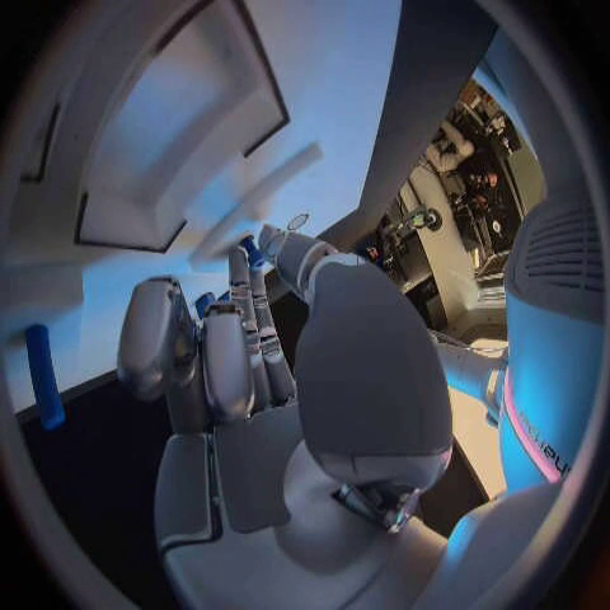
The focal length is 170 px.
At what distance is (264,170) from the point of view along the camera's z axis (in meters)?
0.082

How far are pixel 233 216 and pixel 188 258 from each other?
42 mm

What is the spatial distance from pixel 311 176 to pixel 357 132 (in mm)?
41

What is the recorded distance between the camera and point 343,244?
0.430m

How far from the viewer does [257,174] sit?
0.081 metres

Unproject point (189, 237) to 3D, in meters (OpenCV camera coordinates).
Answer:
(-0.068, -0.033, 0.088)

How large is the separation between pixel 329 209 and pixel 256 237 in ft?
0.311

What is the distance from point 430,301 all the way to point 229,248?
3217mm

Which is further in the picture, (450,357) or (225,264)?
(450,357)

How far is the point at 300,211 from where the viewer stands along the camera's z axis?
141mm

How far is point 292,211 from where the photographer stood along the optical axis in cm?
13.3

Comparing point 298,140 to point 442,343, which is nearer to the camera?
point 298,140

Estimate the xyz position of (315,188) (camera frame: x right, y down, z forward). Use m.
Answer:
(0.012, -0.074, 0.123)

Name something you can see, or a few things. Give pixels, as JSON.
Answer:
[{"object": "blue peg", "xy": [46, 374]}]

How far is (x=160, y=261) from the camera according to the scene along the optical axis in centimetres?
8.5

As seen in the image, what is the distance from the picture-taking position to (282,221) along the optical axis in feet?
0.454

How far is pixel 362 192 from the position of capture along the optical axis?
190 mm

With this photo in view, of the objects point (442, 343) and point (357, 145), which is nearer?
point (357, 145)
